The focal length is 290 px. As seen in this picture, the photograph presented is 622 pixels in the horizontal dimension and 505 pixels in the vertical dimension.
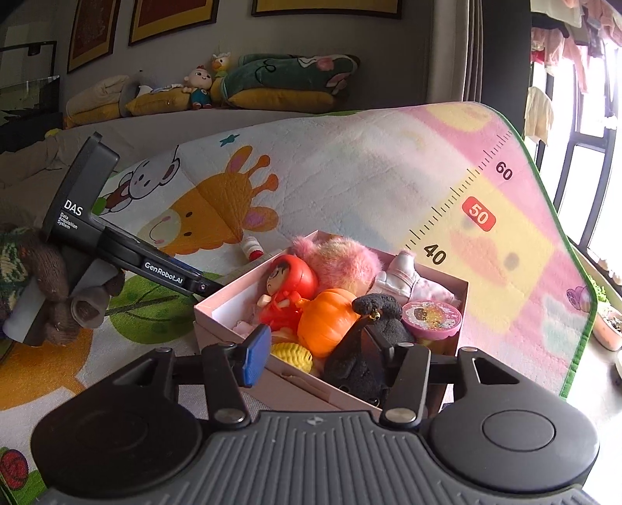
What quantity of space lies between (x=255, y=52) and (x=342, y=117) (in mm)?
1002

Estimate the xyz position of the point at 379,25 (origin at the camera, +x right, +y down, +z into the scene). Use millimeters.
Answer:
(279, -1026, 918)

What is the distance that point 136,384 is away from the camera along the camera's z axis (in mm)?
66

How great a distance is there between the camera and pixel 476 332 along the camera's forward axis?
30.3 cm

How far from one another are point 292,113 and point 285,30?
491 mm

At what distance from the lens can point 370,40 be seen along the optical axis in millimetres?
962

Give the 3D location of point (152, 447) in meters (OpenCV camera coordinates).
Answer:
(-0.032, 0.037, 0.042)

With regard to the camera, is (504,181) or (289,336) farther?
(504,181)

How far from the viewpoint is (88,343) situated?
0.23 m

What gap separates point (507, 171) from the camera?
38.1cm

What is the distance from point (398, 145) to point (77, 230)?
0.43 meters

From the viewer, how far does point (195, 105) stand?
1117 millimetres

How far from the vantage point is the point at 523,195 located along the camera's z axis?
1.217 ft

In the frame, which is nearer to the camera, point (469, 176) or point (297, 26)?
point (469, 176)

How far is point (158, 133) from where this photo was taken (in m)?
1.16

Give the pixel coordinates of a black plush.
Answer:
(359, 367)

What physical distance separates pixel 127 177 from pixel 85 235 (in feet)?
2.11

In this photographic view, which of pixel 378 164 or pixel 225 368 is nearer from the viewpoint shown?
pixel 225 368
